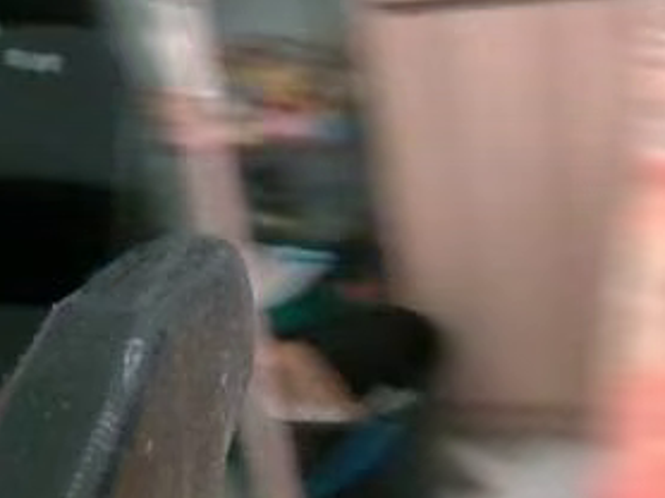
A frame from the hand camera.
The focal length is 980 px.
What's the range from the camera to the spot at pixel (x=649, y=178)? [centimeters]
55.8 centimeters.
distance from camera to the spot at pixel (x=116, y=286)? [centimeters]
8.4 centimeters.
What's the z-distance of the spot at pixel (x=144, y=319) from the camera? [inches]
3.0 inches.
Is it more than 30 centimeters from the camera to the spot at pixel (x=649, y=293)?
Yes.
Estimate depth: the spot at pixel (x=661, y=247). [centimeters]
46.4 centimeters.
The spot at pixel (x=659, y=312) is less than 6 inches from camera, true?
No.
